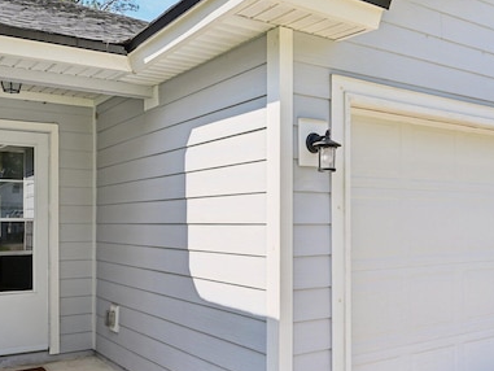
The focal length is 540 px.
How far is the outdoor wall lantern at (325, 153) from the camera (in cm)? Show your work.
Edge pixels: (329, 128), (329, 172)
Real size ≈ 22.8 cm
Size in the image = 172 - 128 = 44 px
Distance from the camera = focal length * real size / size in the image = 540 * 22.8 / 44 = 279.8 cm
